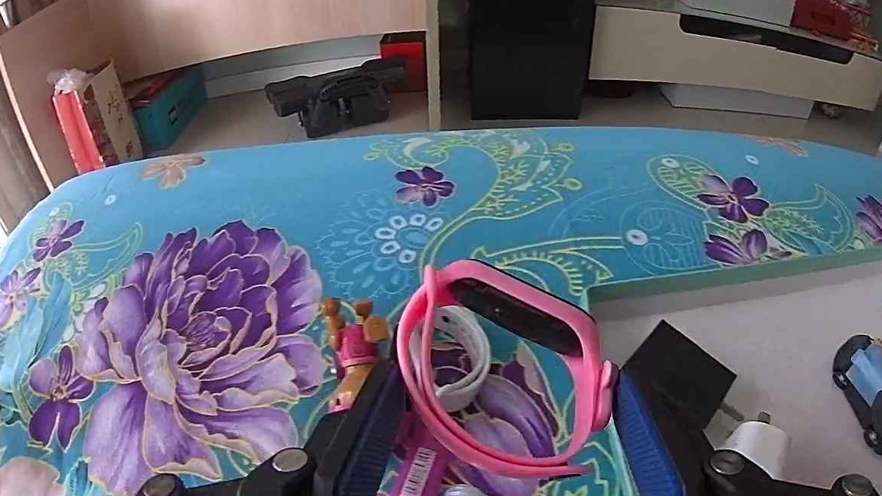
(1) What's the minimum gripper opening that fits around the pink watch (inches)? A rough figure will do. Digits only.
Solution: 2
